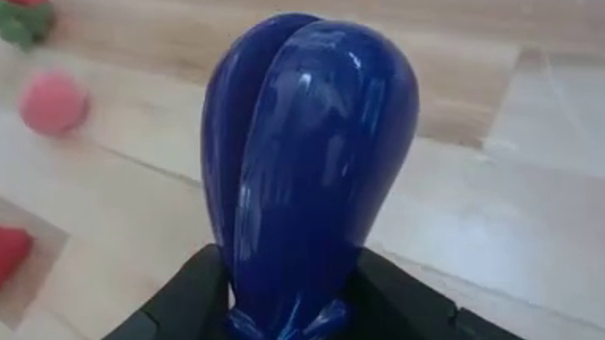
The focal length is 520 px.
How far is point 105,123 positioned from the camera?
246mm

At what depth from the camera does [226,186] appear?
0.289ft

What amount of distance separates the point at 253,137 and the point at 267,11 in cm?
17.4

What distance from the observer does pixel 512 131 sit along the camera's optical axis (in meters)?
0.182

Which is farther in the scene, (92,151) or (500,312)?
(92,151)

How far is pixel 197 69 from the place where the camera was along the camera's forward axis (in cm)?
24.2

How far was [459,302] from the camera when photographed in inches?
6.38

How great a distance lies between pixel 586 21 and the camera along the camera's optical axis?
0.633 feet

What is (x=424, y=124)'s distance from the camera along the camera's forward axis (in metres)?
0.193

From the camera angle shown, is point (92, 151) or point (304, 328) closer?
point (304, 328)

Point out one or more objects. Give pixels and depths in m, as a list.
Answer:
- glossy purple eggplant (305, 186): 0.083 m

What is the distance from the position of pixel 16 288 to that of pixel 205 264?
0.558 ft

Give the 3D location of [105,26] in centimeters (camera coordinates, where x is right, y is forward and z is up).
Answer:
(-11.2, 28.2, 8.2)

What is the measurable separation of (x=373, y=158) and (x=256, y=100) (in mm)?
22

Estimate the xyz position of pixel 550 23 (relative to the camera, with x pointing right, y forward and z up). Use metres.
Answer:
(0.087, 0.197, 0.052)

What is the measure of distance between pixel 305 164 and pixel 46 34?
0.916 feet

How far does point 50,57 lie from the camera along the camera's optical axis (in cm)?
28.6

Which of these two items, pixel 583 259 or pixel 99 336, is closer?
pixel 583 259
